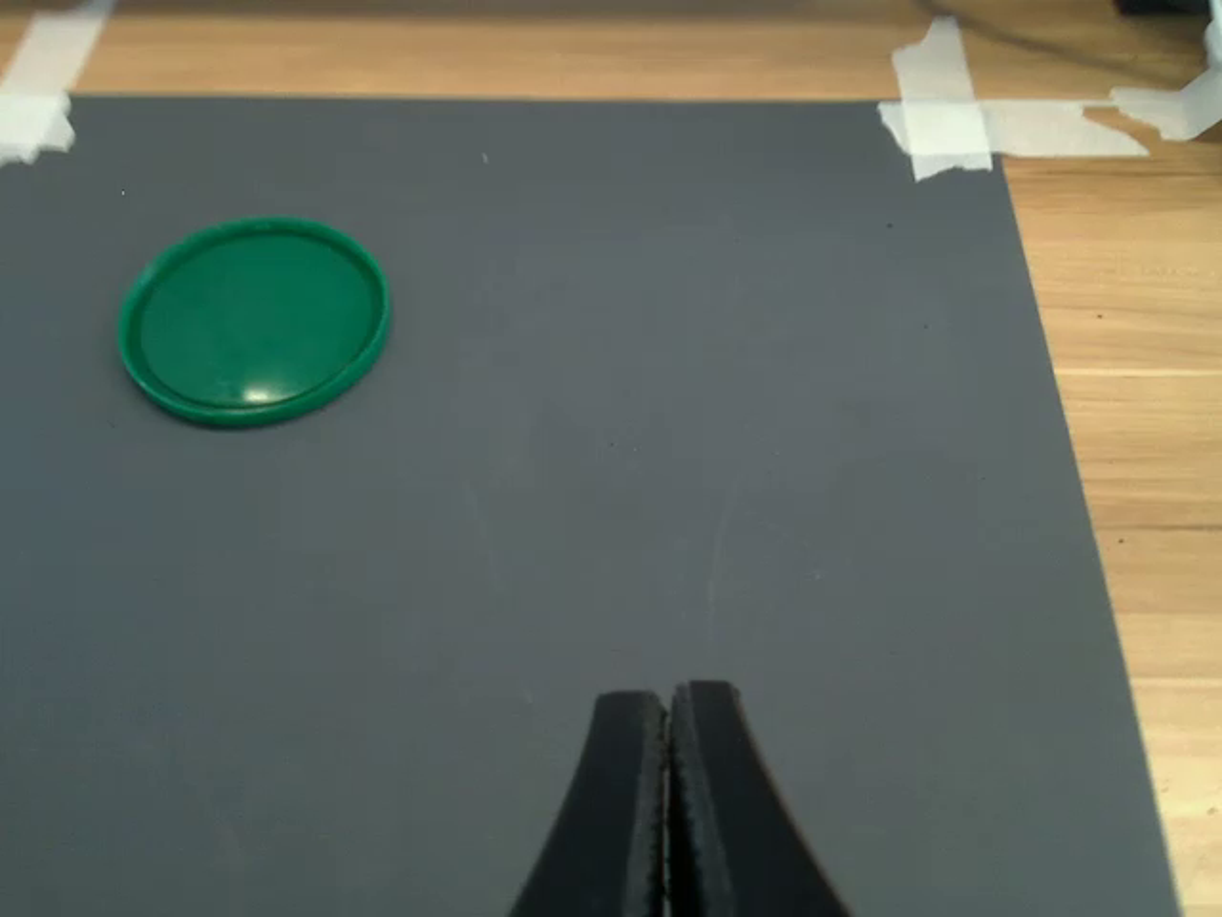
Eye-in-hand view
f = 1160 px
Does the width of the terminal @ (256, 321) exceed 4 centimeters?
yes
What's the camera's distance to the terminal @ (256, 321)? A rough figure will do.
39 centimeters
